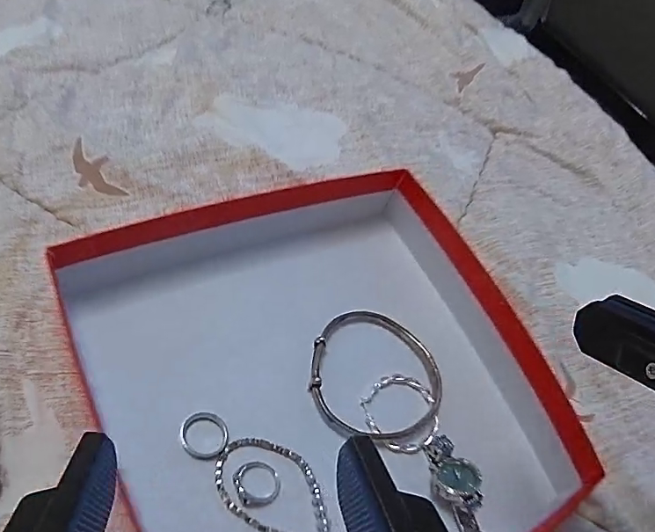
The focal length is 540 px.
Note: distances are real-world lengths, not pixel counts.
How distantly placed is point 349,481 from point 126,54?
1.318 ft

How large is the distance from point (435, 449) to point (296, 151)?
20.4 cm

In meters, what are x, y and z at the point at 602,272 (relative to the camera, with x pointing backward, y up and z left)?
(-0.360, -0.001, -0.202)

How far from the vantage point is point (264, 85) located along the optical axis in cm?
39.9

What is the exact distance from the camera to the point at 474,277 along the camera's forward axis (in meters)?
0.290

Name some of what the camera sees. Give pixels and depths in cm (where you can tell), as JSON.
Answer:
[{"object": "red cardboard box", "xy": [496, 308], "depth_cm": 28.1}, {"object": "crinkled bedspread", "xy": [39, 61], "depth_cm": 36.5}, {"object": "smooth silver bangle", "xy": [377, 365]}]

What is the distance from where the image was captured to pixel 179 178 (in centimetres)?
30.6

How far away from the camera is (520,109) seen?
18.82 inches

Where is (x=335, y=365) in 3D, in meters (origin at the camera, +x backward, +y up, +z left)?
(-0.262, -0.048, -0.004)

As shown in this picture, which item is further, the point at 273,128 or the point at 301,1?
the point at 301,1

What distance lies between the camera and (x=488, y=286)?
0.926 ft

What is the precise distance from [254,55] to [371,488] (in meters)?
0.408

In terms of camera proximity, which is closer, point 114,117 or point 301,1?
point 114,117

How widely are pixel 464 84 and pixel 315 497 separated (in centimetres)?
39.8

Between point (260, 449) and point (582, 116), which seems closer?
point (260, 449)

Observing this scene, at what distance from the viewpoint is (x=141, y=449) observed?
20.8cm

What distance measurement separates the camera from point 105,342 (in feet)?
0.764

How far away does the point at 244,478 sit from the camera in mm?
215
